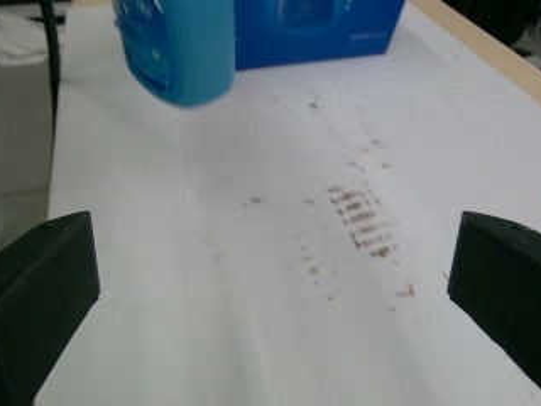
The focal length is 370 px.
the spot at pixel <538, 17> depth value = 176.4 centimeters.
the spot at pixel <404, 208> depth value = 30.9 centimeters.
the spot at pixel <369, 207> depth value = 30.7 centimeters.
